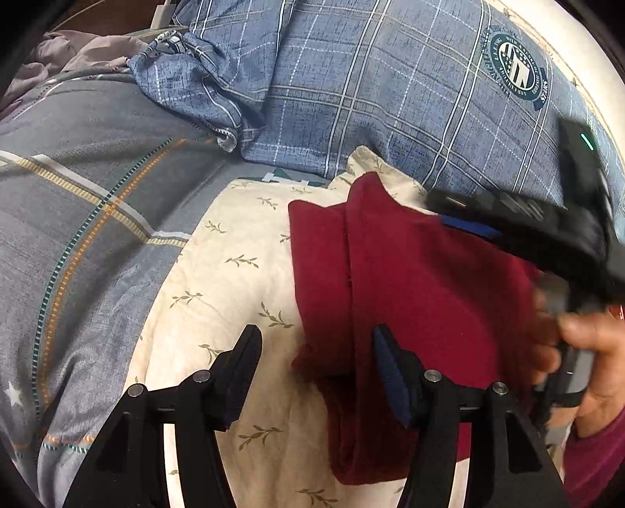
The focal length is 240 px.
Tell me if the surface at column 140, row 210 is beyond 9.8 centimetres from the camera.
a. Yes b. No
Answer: a.
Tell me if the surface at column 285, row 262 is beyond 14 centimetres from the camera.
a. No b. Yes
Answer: b.
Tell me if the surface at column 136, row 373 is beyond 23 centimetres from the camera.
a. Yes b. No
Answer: b.
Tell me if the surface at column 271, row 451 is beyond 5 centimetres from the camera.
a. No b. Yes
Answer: b.
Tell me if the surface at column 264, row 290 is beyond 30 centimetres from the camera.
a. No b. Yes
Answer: a.
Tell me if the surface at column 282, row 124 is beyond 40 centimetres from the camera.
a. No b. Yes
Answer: a.
